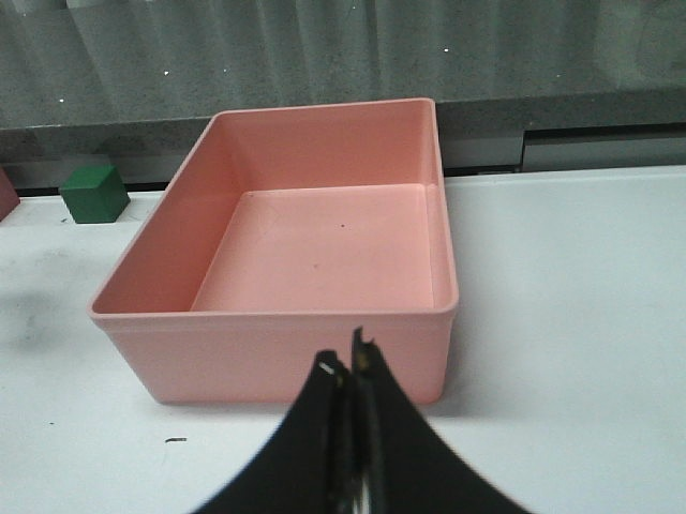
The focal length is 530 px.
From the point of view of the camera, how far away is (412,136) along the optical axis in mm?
577

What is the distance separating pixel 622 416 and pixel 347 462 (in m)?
0.333

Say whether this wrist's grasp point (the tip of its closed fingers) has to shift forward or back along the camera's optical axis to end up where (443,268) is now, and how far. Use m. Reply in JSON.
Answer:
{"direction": "forward", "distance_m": 0.258}

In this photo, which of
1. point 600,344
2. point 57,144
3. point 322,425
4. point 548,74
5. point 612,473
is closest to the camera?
point 322,425

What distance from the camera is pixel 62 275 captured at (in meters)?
0.550

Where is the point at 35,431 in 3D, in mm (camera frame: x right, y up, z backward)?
(-227, -140, -398)

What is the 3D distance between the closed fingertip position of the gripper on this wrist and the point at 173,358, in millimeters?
277

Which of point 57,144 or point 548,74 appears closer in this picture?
point 548,74

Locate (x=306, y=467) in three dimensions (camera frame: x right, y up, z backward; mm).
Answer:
(-5, -30, -71)

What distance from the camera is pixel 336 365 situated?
4.09 inches

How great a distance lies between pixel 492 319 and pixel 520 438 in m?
0.108

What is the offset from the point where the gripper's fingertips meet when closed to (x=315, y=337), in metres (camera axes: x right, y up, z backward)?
(-0.018, -0.027, -0.219)

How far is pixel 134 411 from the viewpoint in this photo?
403 mm

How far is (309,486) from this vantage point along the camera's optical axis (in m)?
0.067

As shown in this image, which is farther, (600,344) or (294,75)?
(294,75)

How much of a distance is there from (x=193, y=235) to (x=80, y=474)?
21.6 cm

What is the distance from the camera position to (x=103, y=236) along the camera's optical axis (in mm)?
600

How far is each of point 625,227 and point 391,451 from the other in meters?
0.517

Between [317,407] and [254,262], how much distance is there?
0.445 metres

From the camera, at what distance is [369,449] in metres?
0.078

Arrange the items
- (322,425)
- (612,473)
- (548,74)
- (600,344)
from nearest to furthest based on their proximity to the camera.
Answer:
(322,425), (612,473), (600,344), (548,74)

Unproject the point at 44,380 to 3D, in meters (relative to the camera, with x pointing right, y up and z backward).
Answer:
(-0.243, -0.112, -0.438)

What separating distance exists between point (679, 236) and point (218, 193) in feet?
1.482

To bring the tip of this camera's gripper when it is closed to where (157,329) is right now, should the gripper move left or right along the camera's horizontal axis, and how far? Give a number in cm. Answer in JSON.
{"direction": "left", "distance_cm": 12.1}

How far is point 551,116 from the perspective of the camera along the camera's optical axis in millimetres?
563

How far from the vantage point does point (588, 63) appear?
607 mm

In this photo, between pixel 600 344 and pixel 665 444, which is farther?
pixel 600 344
